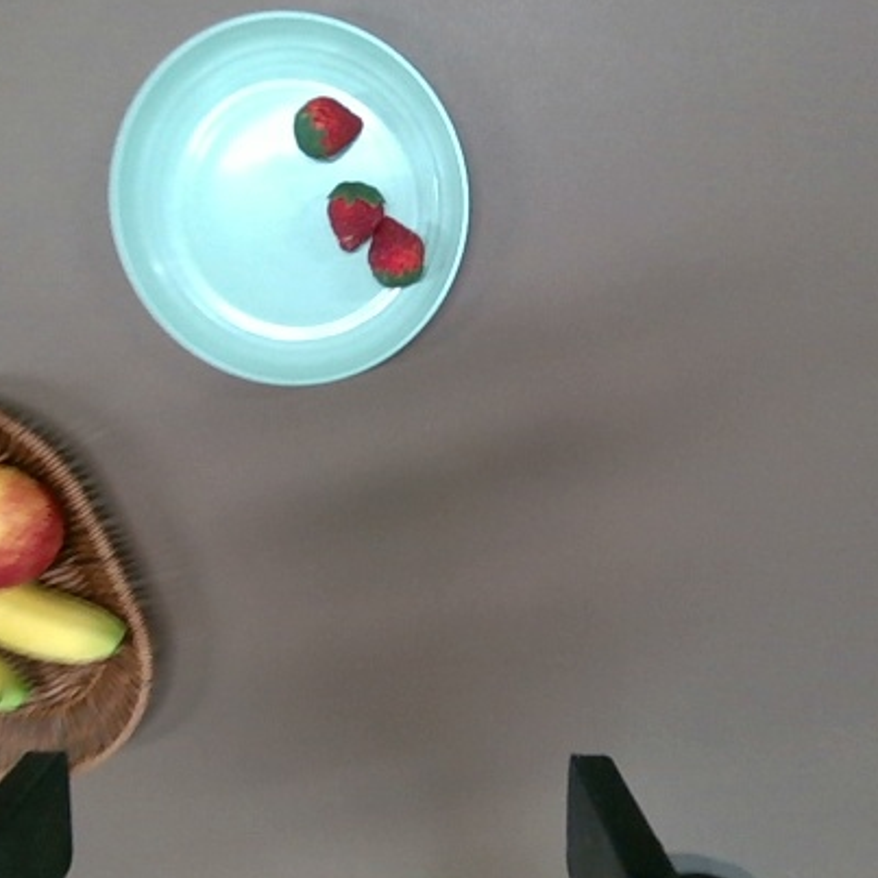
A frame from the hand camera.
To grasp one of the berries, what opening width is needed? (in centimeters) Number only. 3.2
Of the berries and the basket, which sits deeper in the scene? basket
